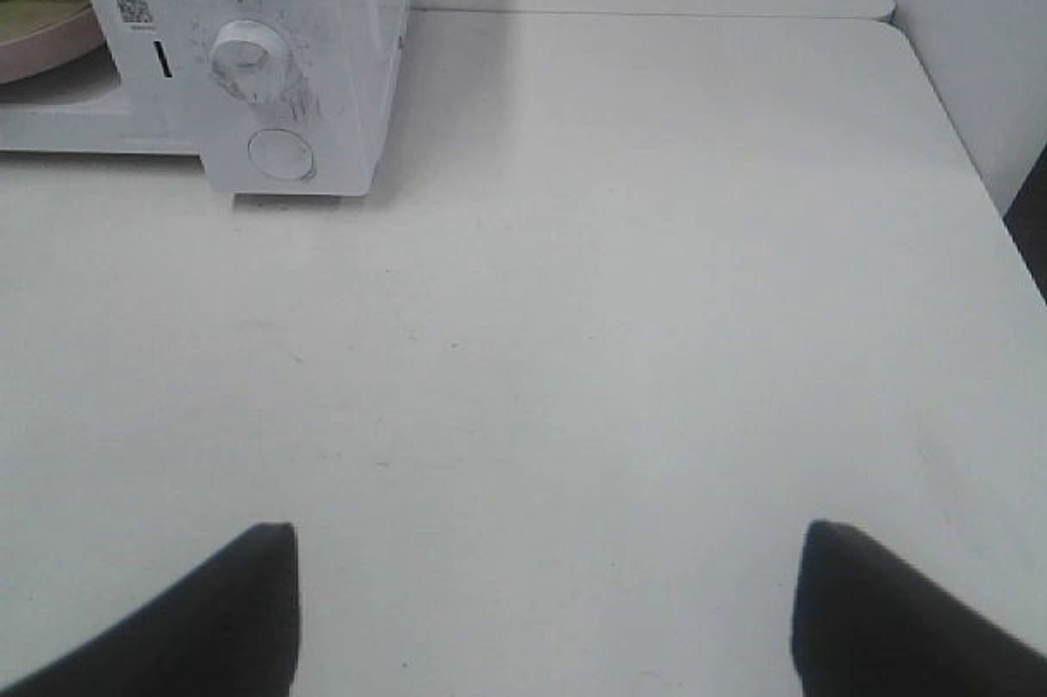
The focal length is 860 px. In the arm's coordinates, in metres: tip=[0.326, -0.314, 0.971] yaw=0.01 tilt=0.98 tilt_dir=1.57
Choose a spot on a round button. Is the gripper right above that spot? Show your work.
Round button: pixel (281, 154)
Going straight down, the gripper lands: below the image
Gap right in the image ≈ -0.140 m
Gap up in the image ≈ 0.332 m
Image right, in the arm's axes = (cos(yaw), sin(yaw)) = (cos(0.01), sin(0.01)) = (1.000, 0.010)
Image up, in the arm's axes = (-sin(yaw), cos(yaw)) = (-0.010, 1.000)
Move = gap right * image right + gap up * image up = -0.140 * (1.000, 0.010) + 0.332 * (-0.010, 1.000) = (-0.143, 0.331) m
New position = tip + move = (0.326, -0.314) + (-0.143, 0.331) = (0.183, 0.017) m
Length of the move = sqrt((-0.143)^2 + 0.331^2) = 0.361 m
Lined up (within 0.02 m)? 0.361 >= 0.02, so no
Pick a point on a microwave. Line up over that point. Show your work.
Microwave: pixel (262, 80)
Going straight down, the gripper lands: below the image
Gap right in the image ≈ -0.134 m
Gap up in the image ≈ 0.320 m
Image right, in the arm's axes = (cos(yaw), sin(yaw)) = (cos(0.01), sin(0.01)) = (1.000, 0.010)
Image up, in the arm's axes = (-sin(yaw), cos(yaw)) = (-0.010, 1.000)
Move = gap right * image right + gap up * image up = -0.134 * (1.000, 0.010) + 0.320 * (-0.010, 1.000) = (-0.137, 0.319) m
New position = tip + move = (0.326, -0.314) + (-0.137, 0.319) = (0.189, 0.005) m
Length of the move = sqrt((-0.137)^2 + 0.319^2) = 0.347 m
Already lined up (within 0.02 m)? 0.347 >= 0.02, so no
